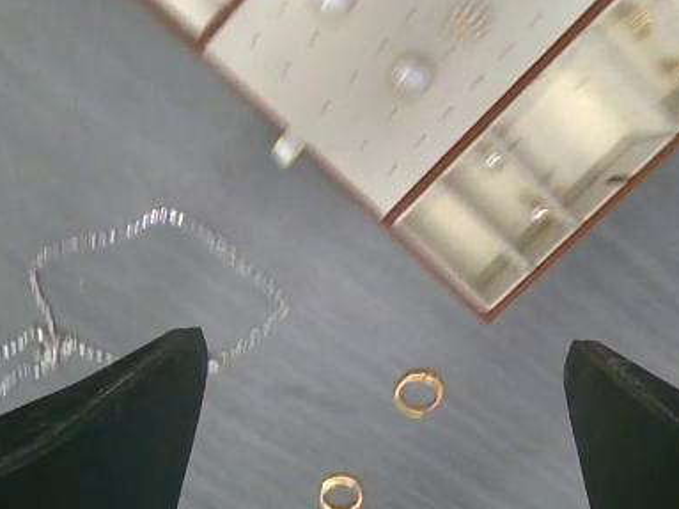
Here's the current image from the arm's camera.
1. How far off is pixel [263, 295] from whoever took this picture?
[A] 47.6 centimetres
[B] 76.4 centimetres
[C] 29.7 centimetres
C
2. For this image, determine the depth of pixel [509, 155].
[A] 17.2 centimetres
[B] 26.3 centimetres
B
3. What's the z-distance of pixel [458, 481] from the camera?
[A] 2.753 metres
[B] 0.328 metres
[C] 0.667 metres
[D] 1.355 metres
B
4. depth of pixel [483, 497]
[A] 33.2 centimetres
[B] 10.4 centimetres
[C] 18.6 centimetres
A
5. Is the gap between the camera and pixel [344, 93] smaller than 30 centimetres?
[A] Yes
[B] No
A
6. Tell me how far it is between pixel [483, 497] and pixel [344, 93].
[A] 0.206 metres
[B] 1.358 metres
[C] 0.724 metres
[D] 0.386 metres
A
